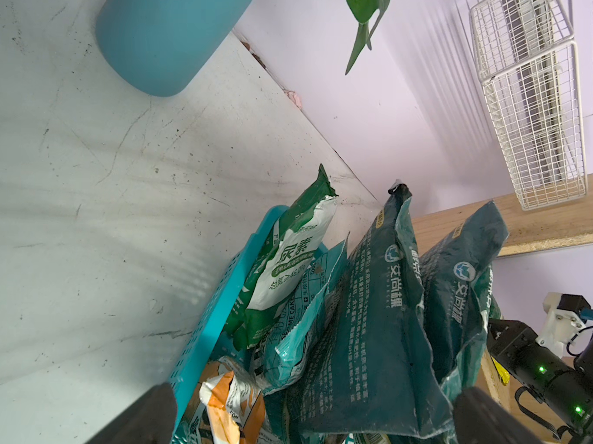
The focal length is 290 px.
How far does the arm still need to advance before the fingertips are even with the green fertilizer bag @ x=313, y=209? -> 16.6 cm
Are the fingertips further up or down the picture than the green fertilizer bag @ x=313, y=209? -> down
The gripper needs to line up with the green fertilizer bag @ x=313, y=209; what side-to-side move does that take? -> 0.5 cm left
